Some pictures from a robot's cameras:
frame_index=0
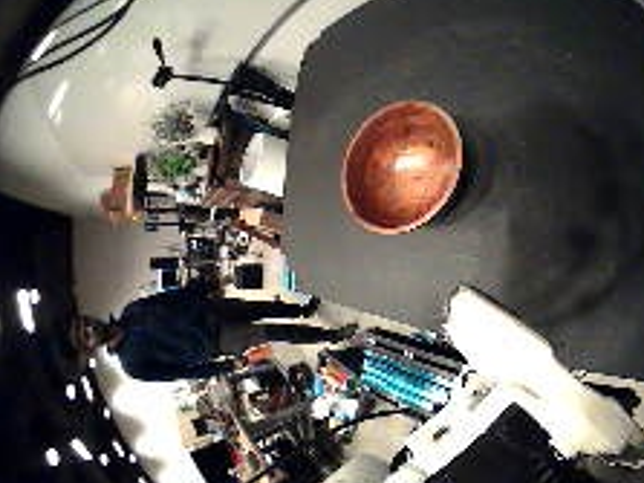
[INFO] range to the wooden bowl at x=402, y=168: 360 millimeters.
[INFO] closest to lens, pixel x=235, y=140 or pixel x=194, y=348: Pixel x=194, y=348.
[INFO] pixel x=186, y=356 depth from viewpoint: 1076 millimeters.
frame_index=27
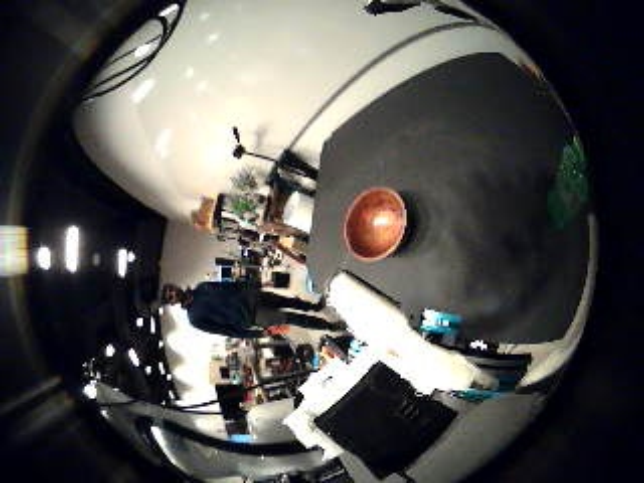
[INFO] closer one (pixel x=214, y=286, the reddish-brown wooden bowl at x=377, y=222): The reddish-brown wooden bowl at x=377, y=222.
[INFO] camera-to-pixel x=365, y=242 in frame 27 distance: 439 millimeters.
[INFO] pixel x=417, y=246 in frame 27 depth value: 350 millimeters.
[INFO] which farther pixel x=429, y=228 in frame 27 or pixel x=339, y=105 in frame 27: Pixel x=339, y=105 in frame 27.
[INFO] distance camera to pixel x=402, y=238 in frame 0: 368 millimeters.
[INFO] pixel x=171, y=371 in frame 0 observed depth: 1022 millimeters.
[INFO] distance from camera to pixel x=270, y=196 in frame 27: 1459 millimeters.
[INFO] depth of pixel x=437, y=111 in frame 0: 230 millimeters.
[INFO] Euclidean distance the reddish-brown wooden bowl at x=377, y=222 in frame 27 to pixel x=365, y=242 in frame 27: 73 millimeters.
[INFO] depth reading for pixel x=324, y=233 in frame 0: 534 millimeters.
